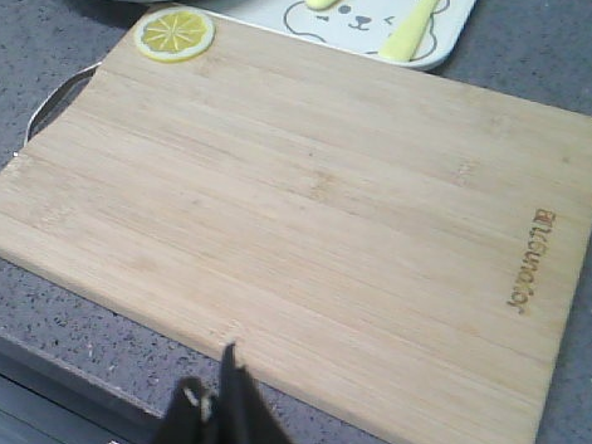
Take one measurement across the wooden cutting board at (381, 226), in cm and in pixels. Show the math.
Real span: about 32.0 cm
Endpoints: (87, 87), (566, 314)
Span in pixels = sqrt((566 - 87)^2 + (314 - 87)^2) = 530 px
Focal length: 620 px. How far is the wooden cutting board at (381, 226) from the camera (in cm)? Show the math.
Depth = focal length * real span / span in pixels = 620 * 32.0 / 530 = 37.4 cm
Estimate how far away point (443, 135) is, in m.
0.381
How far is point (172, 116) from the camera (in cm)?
40.9
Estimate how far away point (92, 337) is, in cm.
34.0
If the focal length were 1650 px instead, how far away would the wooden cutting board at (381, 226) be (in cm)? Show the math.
Depth = focal length * real span / span in pixels = 1650 * 32.0 / 530 = 99.6 cm
